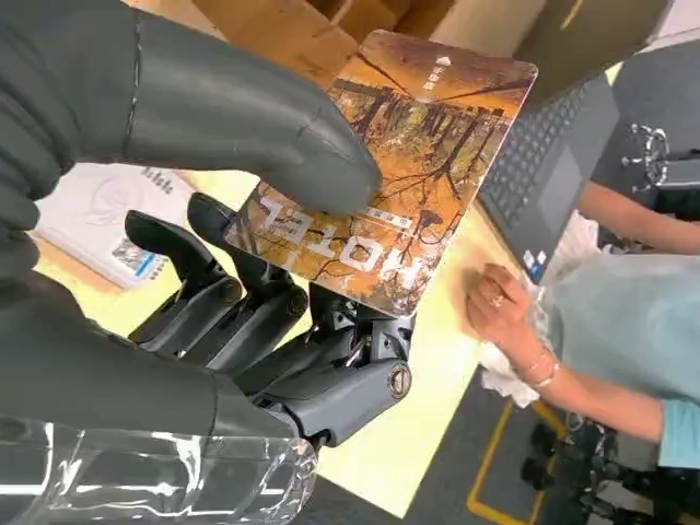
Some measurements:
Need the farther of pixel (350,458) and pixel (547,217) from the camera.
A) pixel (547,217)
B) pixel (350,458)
A
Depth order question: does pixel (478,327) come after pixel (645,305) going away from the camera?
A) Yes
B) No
B
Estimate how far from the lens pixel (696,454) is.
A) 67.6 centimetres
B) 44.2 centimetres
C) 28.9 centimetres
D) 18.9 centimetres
A
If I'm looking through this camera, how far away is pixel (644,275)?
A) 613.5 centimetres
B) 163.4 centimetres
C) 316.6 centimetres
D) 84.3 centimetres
D
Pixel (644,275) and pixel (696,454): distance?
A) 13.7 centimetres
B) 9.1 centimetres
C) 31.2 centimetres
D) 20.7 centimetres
C
